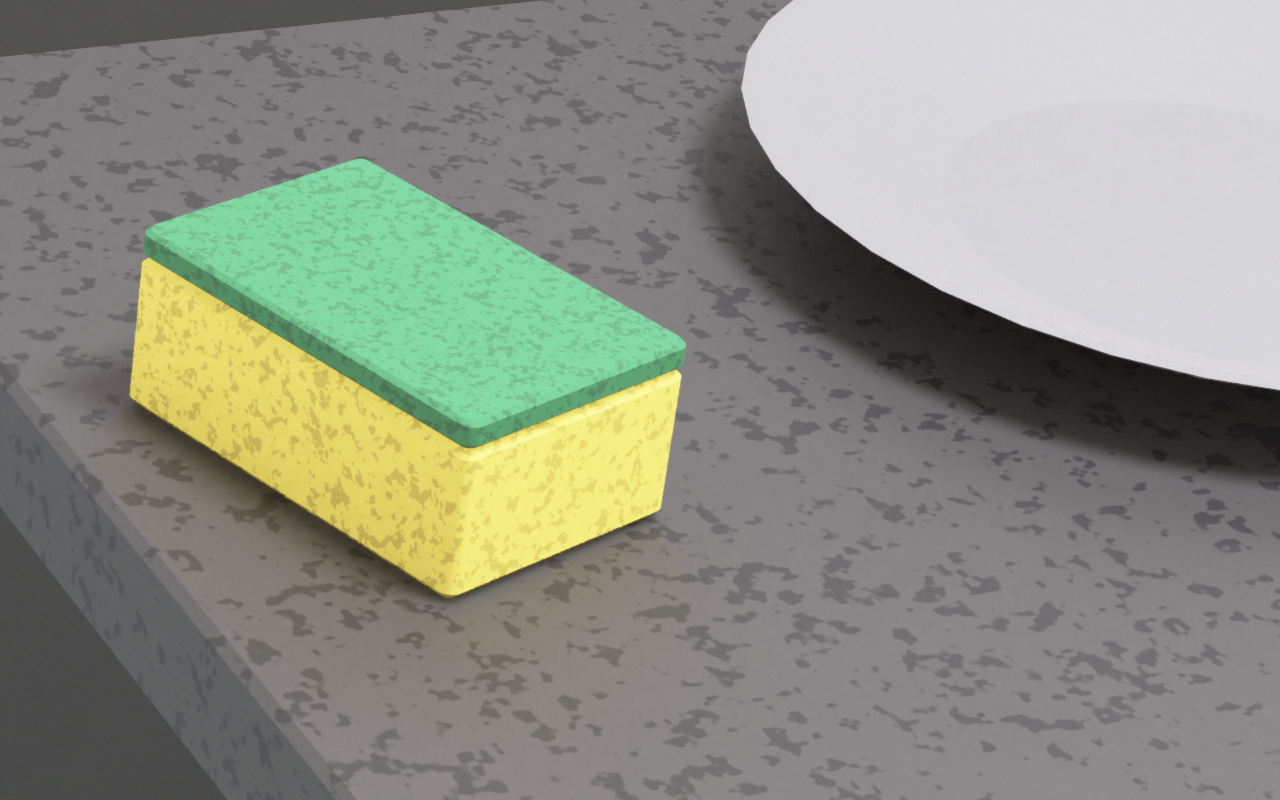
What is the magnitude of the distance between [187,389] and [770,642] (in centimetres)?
12.6

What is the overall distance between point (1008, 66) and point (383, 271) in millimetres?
247

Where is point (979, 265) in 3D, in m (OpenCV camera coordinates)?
(0.073, -0.029, 1.039)

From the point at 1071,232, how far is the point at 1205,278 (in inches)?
1.27

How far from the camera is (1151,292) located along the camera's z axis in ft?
3.421

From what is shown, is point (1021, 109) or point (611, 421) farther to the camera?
point (1021, 109)

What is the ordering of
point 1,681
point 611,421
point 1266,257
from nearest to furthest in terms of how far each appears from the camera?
point 611,421 < point 1266,257 < point 1,681

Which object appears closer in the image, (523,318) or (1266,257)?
(523,318)

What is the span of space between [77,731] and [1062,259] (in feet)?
1.937

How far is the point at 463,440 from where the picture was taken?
2.892ft

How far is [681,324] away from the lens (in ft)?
3.310

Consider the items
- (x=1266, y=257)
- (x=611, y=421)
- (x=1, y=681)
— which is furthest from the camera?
(x=1, y=681)

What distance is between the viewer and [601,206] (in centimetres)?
105.2

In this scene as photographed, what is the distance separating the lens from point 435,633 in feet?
2.914

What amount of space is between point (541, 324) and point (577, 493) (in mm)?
33

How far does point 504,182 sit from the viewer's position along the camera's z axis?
1056mm

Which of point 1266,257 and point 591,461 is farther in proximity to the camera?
point 1266,257

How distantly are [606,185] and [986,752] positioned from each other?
8.93 inches

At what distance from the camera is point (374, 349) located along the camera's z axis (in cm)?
89.9

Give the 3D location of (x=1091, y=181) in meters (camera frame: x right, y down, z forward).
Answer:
(0.102, -0.050, 1.088)

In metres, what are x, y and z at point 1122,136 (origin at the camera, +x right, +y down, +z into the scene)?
(0.112, -0.061, 1.111)

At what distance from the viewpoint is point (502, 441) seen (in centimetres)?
88.9

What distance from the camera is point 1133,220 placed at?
107.3 cm
